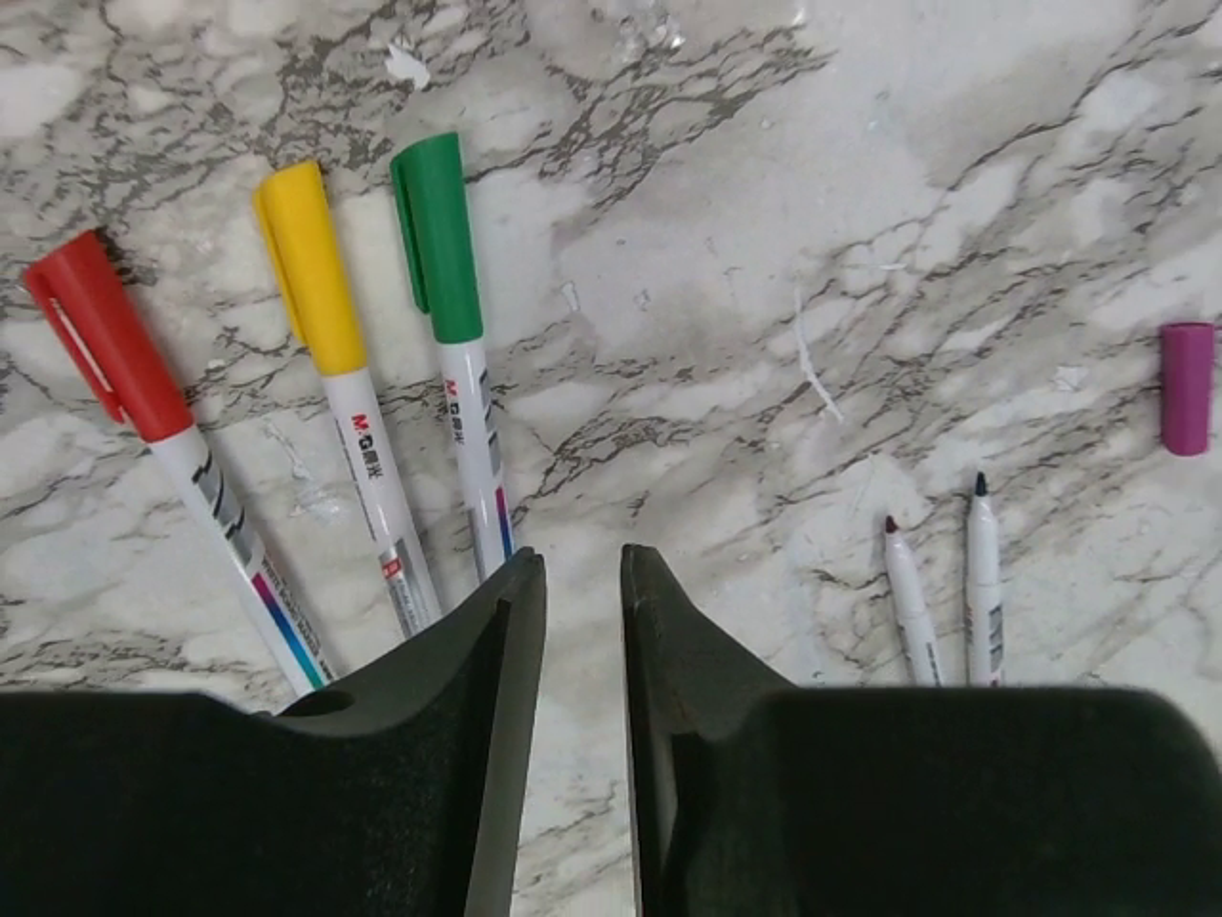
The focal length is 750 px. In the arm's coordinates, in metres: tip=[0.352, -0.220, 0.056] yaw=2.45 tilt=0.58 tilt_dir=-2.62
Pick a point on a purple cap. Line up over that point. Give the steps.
Purple cap: at (1190, 339)
Spot straight below the gripper: (549, 485)
Offset right in the picture ≈ 0.181 m
Offset up in the picture ≈ 0.033 m
Picture right, in the arm's axes = (cos(yaw), sin(yaw)) = (cos(2.45), sin(2.45)) = (-0.770, 0.638)
Picture up, in the arm's axes = (-sin(yaw), cos(yaw)) = (-0.638, -0.770)
Move = offset right · picture right + offset up · picture up = 0.181 · (-0.770, 0.638) + 0.033 · (-0.638, -0.770) = (-0.160, 0.090) m
New position = tip + move = (0.352, -0.220) + (-0.160, 0.090) = (0.192, -0.130) m
Distance to move = √((-0.160)² + 0.090²) = 0.184 m
Lined up to begin with (within 0.02 m)? 0.184 ≥ 0.02, so no
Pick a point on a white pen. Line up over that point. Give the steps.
White pen: at (919, 639)
Spot straight below the gripper: (549, 485)
Offset right in the picture ≈ 0.110 m
Offset up in the picture ≈ -0.056 m
Picture right, in the arm's axes = (cos(yaw), sin(yaw)) = (cos(2.45), sin(2.45)) = (-0.770, 0.638)
Picture up, in the arm's axes = (-sin(yaw), cos(yaw)) = (-0.638, -0.770)
Move = offset right · picture right + offset up · picture up = 0.110 · (-0.770, 0.638) + (-0.056) · (-0.638, -0.770) = (-0.049, 0.113) m
New position = tip + move = (0.352, -0.220) + (-0.049, 0.113) = (0.303, -0.107) m
Distance to move = √((-0.049)² + 0.113²) = 0.123 m
Lined up to begin with (within 0.02 m)? 0.123 ≥ 0.02, so no
